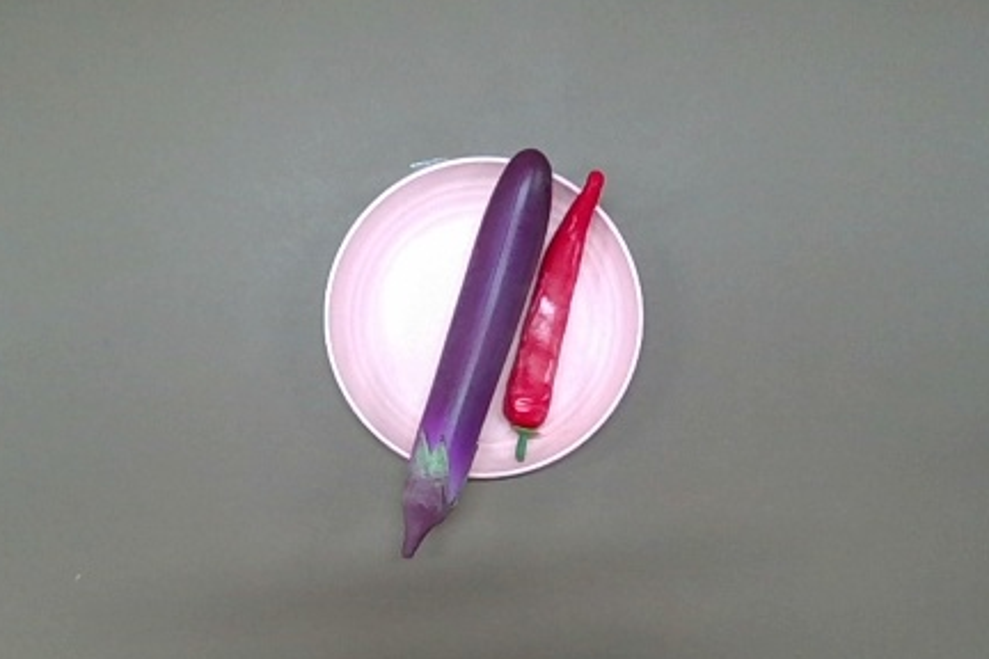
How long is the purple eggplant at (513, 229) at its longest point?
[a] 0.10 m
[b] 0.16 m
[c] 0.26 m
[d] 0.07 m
c

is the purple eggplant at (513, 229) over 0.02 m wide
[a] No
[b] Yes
b

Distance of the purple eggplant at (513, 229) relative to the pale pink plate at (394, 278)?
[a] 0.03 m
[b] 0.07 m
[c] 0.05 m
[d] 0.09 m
d

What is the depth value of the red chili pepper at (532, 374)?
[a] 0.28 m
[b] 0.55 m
b

